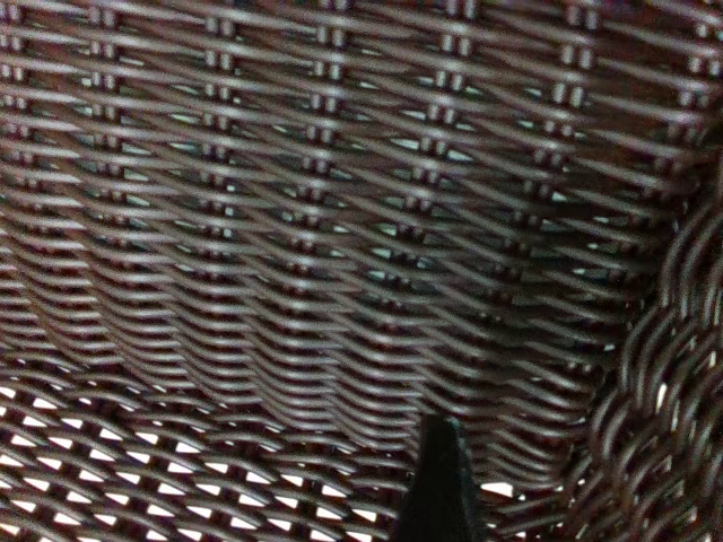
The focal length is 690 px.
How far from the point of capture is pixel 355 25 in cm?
14.9

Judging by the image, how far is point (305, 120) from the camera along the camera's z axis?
0.163 m

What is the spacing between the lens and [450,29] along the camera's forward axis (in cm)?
14.4

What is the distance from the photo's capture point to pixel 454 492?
0.097 m

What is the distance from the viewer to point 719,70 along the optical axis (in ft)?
0.442
